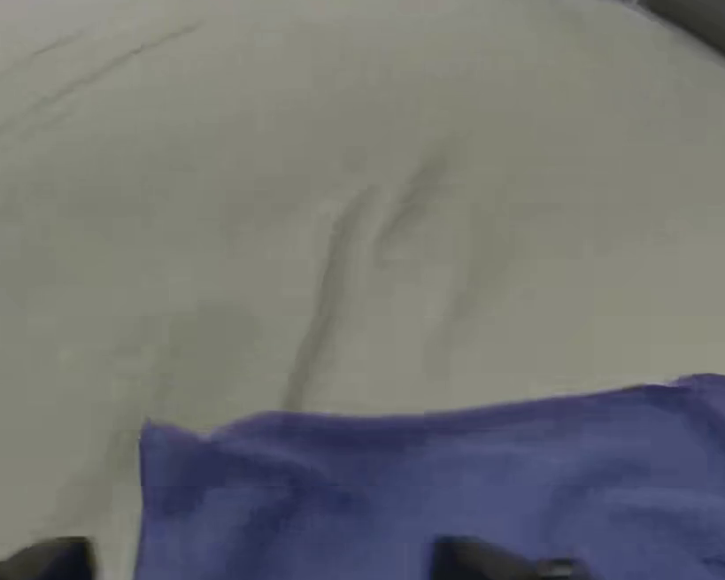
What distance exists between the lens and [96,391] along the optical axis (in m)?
0.201

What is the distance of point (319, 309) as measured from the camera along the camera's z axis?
0.254m

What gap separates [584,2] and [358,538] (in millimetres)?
1186

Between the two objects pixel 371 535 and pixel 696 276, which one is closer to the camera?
pixel 371 535

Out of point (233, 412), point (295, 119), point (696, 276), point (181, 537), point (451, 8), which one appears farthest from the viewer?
point (451, 8)

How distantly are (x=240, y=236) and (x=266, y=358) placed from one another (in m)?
0.087

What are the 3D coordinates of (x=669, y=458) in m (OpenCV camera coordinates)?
(0.160, 0.080, 0.221)

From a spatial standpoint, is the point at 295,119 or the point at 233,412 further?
the point at 295,119

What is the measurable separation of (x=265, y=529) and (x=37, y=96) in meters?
0.449

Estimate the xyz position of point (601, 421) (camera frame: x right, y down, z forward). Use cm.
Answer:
(12.1, 6.2, 23.1)

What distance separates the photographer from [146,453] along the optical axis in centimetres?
18.5

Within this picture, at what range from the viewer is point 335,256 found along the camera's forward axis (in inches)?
11.12

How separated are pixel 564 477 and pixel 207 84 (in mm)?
413

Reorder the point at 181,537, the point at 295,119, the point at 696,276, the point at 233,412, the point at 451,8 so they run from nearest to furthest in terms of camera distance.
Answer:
the point at 181,537
the point at 233,412
the point at 696,276
the point at 295,119
the point at 451,8

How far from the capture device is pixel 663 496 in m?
0.206

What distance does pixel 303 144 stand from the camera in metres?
0.361

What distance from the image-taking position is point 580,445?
0.722ft

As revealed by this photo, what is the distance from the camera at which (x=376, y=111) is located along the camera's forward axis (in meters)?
0.413

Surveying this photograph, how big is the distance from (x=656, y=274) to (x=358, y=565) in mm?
276

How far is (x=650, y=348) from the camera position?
0.887 feet

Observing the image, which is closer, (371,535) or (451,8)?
(371,535)

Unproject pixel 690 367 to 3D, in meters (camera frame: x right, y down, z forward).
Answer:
(0.200, 0.042, 0.265)

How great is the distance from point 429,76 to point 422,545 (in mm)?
435
